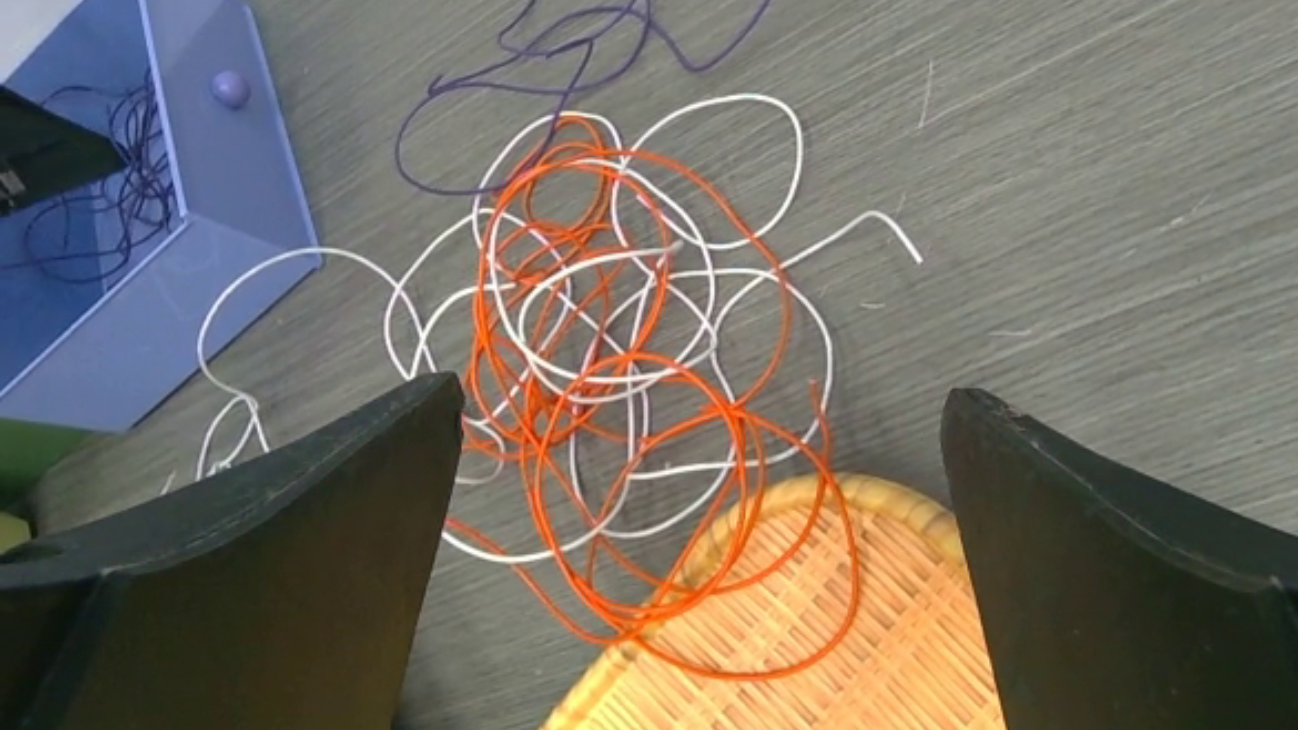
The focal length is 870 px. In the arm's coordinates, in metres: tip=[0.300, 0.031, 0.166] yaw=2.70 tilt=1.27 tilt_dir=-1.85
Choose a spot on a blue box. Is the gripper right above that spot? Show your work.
Blue box: pixel (96, 351)
Spot straight below the gripper: (910, 500)
Offset right in the image: about -0.386 m
Offset up in the image: about 0.091 m
Image right, in the arm's axes = (cos(yaw), sin(yaw)) = (cos(2.70), sin(2.70)) = (-0.904, 0.427)
Image up, in the arm's axes = (-sin(yaw), cos(yaw)) = (-0.427, -0.904)
Move = offset right * image right + offset up * image up = -0.386 * (-0.904, 0.427) + 0.091 * (-0.427, -0.904) = (0.310, -0.247) m
New position = tip + move = (0.300, 0.031) + (0.310, -0.247) = (0.610, -0.216) m
Length of the move = sqrt(0.310^2 + (-0.247)^2) = 0.396 m
Lined up (within 0.02 m)? 0.396 >= 0.02, so no
